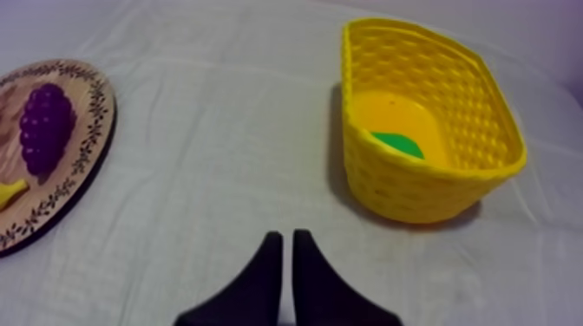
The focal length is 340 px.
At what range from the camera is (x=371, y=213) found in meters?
0.32

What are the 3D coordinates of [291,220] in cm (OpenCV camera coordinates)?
(-0.8, 5.1, 30.1)

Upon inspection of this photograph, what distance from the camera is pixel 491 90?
1.067 ft

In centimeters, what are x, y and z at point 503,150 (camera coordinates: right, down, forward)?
(20.3, -1.4, 29.3)

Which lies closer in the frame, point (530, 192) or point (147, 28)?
point (530, 192)

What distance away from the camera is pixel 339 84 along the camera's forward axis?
1.422ft

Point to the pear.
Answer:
[398,142]

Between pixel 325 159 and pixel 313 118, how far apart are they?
0.06 m

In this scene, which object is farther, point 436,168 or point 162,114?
point 162,114

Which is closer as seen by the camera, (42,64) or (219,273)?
(219,273)

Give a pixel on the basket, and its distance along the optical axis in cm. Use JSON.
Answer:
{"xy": [409, 186], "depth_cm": 26.2}

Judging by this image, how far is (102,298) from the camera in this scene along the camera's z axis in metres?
0.22

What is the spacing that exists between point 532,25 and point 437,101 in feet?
1.30

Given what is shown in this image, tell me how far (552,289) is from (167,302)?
402 mm

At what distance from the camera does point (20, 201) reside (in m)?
0.25

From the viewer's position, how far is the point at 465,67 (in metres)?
0.36

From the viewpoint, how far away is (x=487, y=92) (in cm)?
33.3

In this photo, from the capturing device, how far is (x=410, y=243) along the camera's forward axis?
305 mm

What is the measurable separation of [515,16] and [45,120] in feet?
2.57
